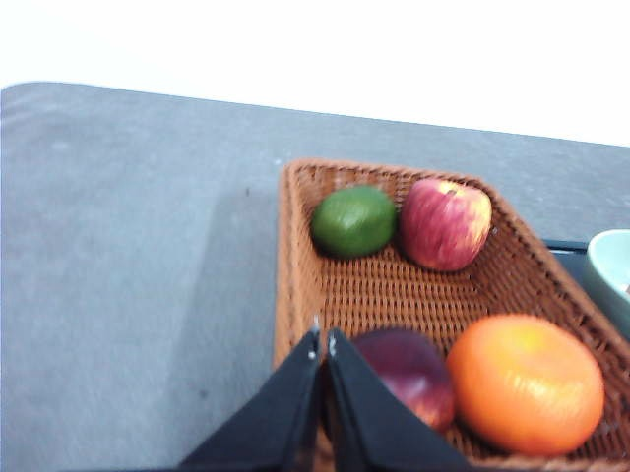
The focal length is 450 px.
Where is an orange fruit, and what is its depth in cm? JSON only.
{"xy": [527, 382], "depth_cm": 21.6}
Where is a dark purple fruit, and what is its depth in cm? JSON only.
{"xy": [406, 374], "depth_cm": 20.7}
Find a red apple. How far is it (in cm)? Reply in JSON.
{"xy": [445, 222], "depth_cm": 33.8}
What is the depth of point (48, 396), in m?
0.247
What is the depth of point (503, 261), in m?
0.353
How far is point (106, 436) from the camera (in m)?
0.234
